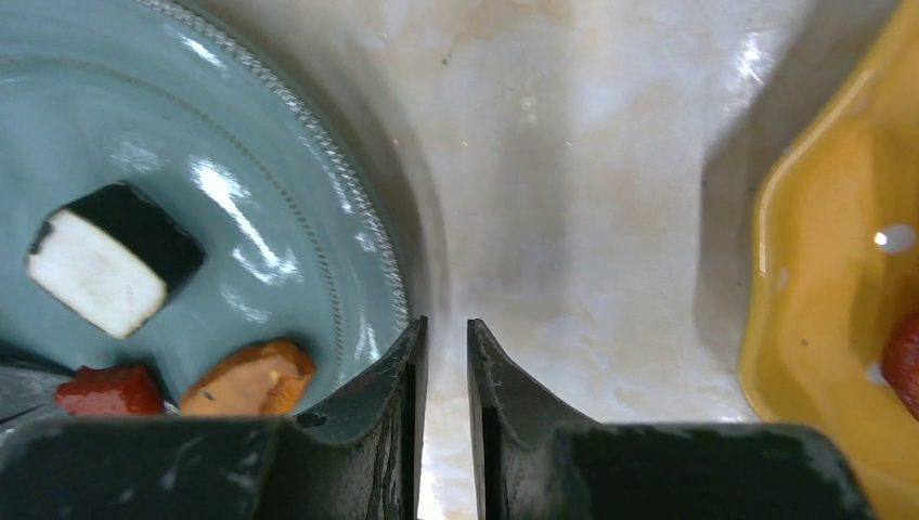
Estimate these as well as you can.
Horizontally, the yellow plate at pixel (837, 203) is offset from the gripper to the right.
Judging by eye, the yellow plate at pixel (837, 203) is 11 cm from the camera.
